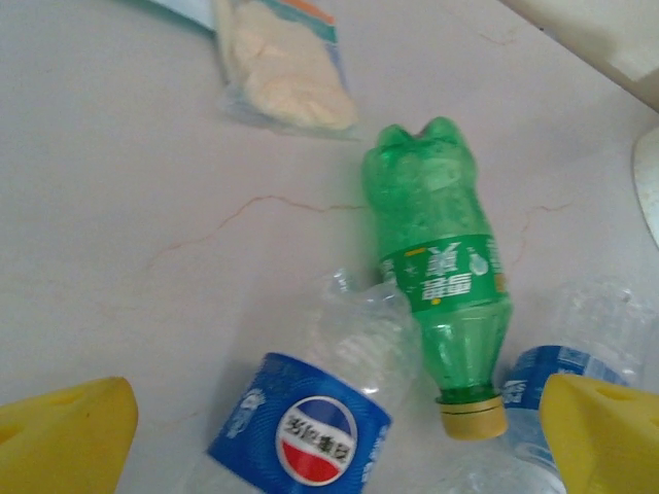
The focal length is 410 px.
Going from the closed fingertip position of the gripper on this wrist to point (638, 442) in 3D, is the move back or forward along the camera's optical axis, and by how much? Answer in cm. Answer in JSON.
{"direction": "back", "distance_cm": 2.9}

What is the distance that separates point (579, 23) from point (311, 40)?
406 mm

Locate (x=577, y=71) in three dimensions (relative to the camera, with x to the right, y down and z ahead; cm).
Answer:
(28.1, -19.9, 45.6)

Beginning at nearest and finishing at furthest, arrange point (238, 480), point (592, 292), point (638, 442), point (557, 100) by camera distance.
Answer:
point (638, 442)
point (238, 480)
point (592, 292)
point (557, 100)

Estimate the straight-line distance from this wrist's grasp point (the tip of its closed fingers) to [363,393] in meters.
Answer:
0.052

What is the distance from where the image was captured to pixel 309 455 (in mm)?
128

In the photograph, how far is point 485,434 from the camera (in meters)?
0.187

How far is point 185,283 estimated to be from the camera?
17.8cm

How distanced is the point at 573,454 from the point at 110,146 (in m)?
0.196

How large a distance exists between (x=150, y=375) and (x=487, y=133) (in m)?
0.299

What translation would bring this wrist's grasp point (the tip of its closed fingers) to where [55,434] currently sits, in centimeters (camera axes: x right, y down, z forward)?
(-4.9, -0.2, -2.4)

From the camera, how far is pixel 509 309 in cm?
19.7

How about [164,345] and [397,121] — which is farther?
[397,121]

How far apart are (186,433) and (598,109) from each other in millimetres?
523

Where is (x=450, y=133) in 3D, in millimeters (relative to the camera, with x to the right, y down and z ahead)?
(63, -59, 210)

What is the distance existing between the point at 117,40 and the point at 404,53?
0.655 feet

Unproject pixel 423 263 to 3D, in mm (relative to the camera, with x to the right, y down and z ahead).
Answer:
(44, 8, 189)

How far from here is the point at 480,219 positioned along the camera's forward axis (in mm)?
200

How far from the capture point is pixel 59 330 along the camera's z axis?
0.150 m

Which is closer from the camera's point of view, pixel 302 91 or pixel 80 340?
pixel 80 340

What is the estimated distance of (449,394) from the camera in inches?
7.70

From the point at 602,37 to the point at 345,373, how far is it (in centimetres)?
57.0

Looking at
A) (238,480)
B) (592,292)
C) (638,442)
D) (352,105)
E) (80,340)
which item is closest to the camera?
(638,442)

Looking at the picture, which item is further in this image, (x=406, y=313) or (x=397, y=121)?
(x=397, y=121)

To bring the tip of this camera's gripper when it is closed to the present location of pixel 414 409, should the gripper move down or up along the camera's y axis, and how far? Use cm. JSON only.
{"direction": "down", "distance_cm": 5.3}

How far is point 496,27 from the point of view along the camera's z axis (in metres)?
0.391

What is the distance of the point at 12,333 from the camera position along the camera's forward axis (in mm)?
143
